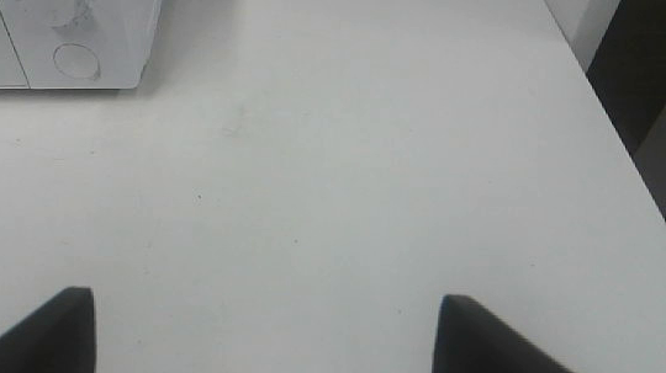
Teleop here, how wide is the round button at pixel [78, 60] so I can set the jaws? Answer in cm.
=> Roughly 3.4 cm
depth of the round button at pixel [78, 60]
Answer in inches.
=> Roughly 19.4 in
